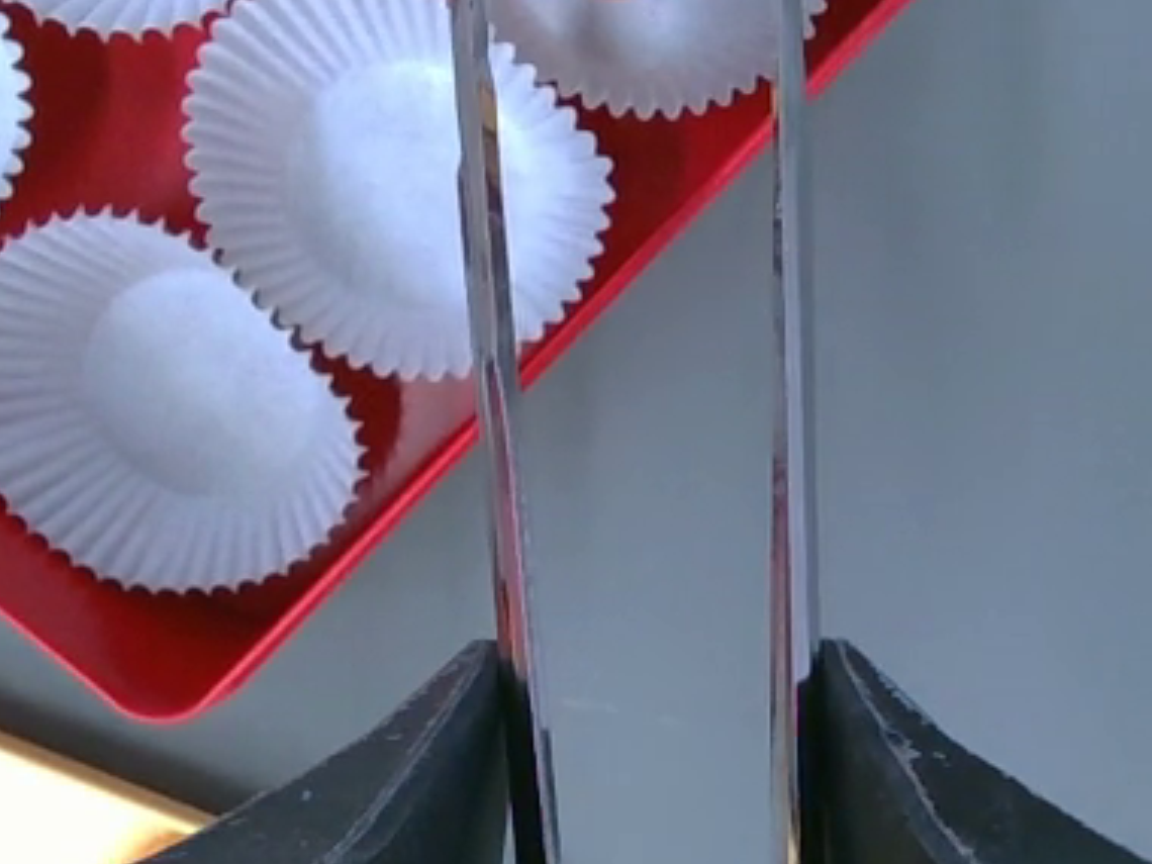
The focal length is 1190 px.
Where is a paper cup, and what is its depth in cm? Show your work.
Pixel: (134, 410)
Edges: (30, 526), (253, 303)
Size in pixels = √((253 − 30)² + (526 − 303)²) = 315 px
Actual size ≈ 6.0 cm
Depth = focal length × actual size ÷ size in pixels = 1190 × 6.0 ÷ 315 = 22.7 cm
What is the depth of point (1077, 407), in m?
0.268
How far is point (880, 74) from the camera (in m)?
0.248
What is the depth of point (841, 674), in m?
0.129
